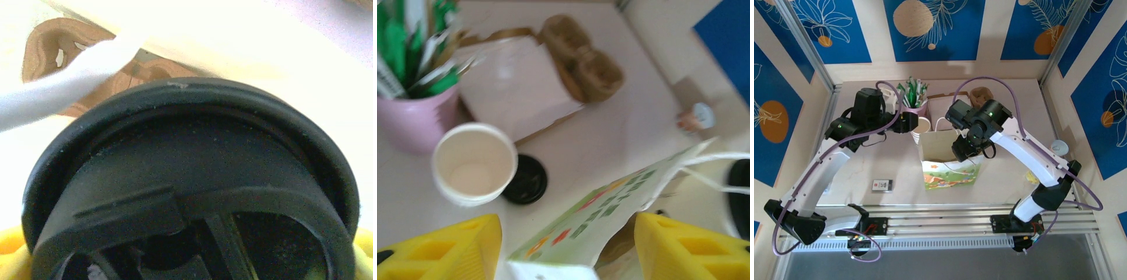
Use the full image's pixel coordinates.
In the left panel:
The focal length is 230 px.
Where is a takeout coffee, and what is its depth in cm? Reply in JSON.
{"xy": [186, 175], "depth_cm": 5.4}
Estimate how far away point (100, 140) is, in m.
0.070
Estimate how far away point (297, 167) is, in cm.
6.5
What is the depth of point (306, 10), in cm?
31.1
